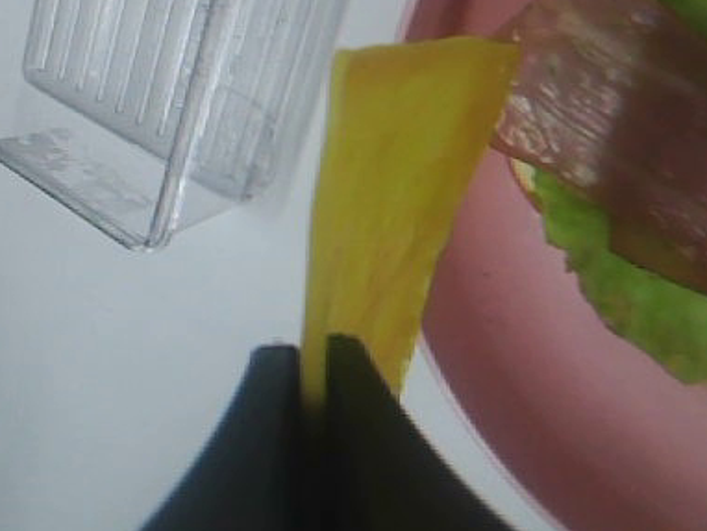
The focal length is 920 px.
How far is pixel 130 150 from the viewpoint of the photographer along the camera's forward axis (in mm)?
333

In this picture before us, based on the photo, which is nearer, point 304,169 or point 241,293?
point 304,169

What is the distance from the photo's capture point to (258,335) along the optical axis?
319mm

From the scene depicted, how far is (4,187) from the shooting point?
0.378 m

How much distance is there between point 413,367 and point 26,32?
199 mm

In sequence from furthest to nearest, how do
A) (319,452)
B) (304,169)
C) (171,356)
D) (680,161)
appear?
(171,356) → (304,169) → (680,161) → (319,452)

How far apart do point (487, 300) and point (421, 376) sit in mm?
40

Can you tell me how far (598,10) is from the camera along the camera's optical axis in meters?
0.210

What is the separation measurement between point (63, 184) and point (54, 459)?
14.8 centimetres

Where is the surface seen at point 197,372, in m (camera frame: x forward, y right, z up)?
(0.337, -0.057, -0.039)

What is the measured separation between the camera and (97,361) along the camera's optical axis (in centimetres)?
36.6

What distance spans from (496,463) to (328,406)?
0.505ft

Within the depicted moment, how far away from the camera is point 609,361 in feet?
0.829

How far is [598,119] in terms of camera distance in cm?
21.5

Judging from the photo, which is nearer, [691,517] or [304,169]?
[691,517]

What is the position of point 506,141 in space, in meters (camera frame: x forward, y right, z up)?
(0.226, 0.037, 0.030)

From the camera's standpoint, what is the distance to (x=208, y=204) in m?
0.319

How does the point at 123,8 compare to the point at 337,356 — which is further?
the point at 123,8

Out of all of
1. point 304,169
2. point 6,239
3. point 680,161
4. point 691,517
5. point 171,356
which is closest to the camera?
point 680,161

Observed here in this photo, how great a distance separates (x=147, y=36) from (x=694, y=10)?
189 millimetres

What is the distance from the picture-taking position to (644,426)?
25.0cm

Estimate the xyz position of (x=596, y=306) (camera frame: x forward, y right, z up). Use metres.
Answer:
(0.231, 0.058, -0.009)

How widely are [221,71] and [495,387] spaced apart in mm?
138
